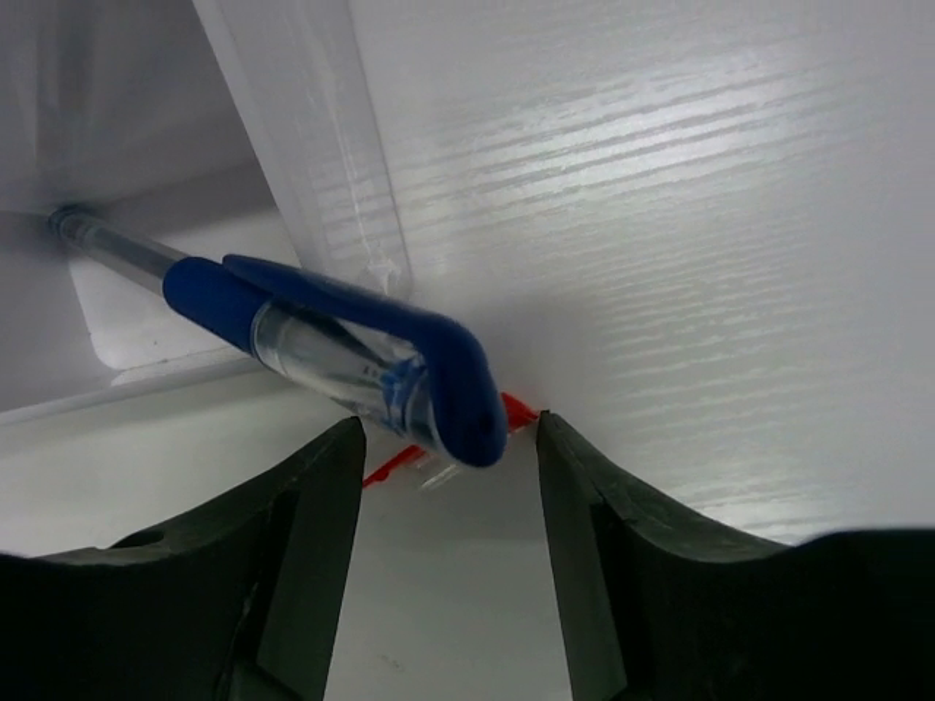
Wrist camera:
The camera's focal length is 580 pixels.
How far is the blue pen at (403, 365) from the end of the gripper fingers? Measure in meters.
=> 0.091 meters
